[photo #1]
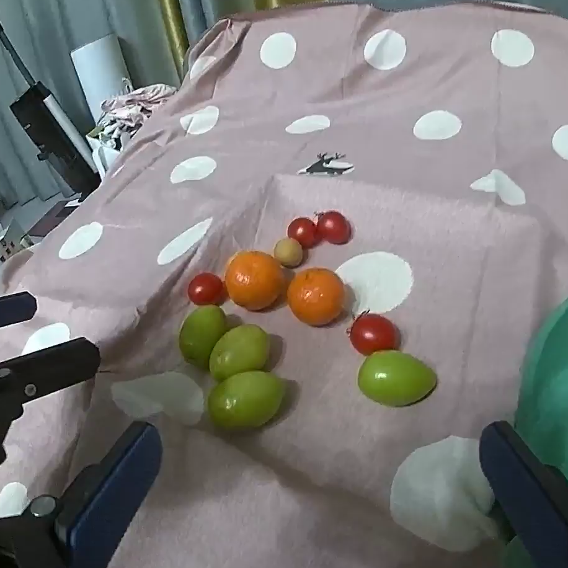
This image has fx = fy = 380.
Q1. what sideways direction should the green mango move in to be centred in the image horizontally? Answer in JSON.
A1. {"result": "left"}

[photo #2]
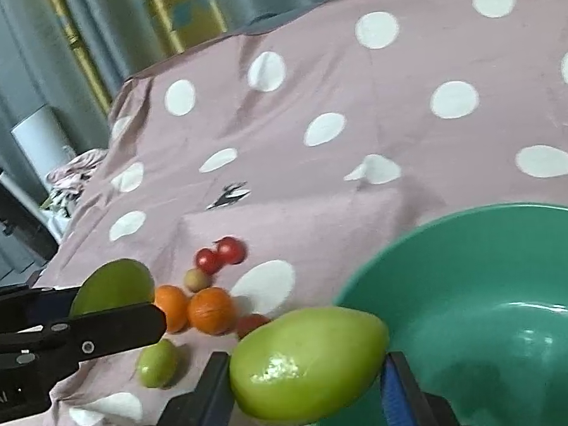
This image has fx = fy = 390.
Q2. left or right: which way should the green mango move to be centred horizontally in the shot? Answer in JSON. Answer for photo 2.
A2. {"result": "right"}

